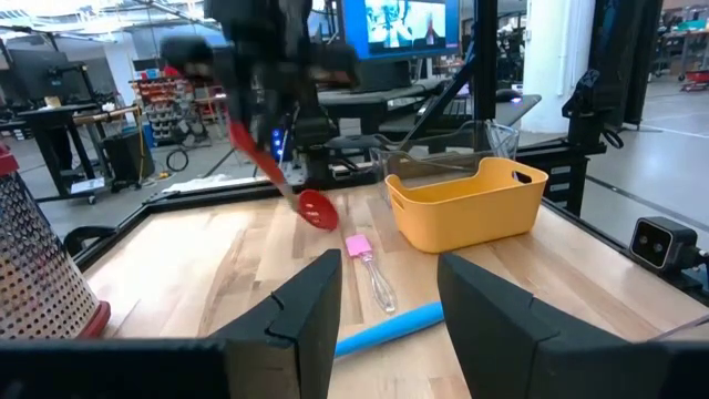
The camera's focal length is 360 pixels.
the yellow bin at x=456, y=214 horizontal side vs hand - Right.
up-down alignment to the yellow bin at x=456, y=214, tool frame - 12 cm down.
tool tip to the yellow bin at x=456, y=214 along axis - 33 cm.
